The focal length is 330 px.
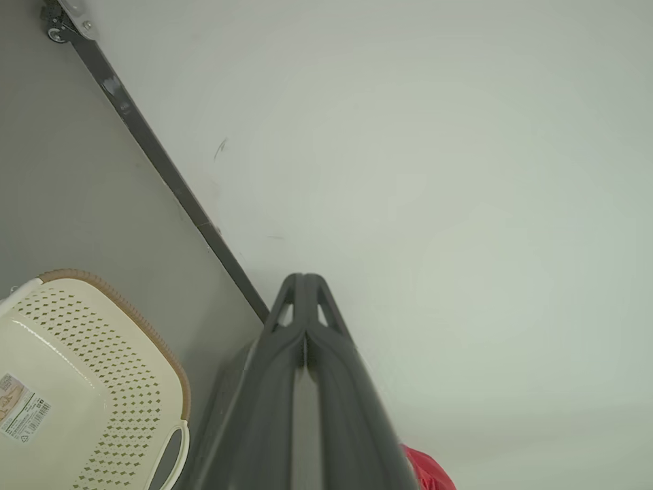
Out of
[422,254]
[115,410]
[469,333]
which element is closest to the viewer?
[115,410]

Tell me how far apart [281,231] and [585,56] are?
72.2 cm

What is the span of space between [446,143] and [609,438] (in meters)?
1.19

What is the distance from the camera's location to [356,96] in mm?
671

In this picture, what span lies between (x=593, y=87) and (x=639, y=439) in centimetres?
115.7

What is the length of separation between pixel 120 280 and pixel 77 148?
27.6 centimetres

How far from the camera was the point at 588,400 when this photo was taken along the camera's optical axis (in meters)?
1.08

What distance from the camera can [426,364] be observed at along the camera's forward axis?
1.16m

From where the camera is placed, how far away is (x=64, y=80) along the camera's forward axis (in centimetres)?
61.7

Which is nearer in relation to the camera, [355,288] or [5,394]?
[5,394]

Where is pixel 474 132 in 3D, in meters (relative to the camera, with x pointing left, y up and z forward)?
(-0.306, 0.233, 0.696)

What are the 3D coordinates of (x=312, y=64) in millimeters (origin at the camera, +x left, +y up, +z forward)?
(27, 352, 639)

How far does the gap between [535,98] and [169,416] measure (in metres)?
0.85

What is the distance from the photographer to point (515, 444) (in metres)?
1.21

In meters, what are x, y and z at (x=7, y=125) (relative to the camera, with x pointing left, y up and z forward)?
(0.526, 0.198, 0.496)

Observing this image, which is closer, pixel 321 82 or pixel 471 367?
pixel 321 82

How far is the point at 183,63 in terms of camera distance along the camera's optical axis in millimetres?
644

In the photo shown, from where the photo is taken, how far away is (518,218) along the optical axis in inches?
31.63

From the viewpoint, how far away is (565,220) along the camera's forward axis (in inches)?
31.32

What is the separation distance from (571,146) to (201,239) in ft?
2.91

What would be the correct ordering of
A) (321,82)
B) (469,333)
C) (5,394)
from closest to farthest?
(5,394)
(321,82)
(469,333)

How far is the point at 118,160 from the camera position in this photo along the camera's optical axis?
2.329 ft

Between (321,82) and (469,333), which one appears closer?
(321,82)
